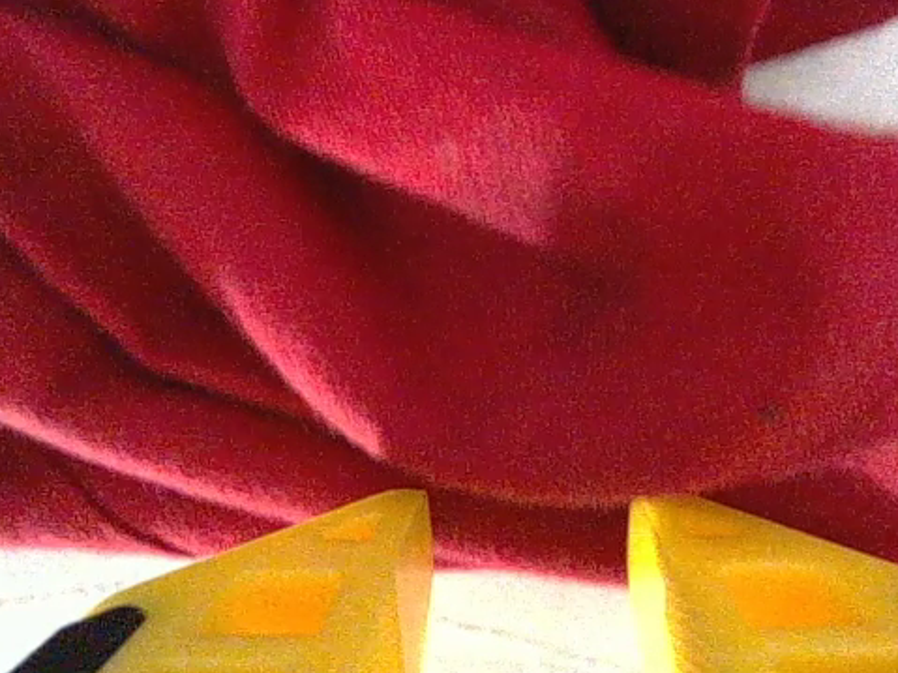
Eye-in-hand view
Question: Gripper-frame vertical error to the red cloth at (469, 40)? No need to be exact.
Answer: up 2 inches

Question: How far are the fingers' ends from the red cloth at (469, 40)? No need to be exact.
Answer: 2 inches

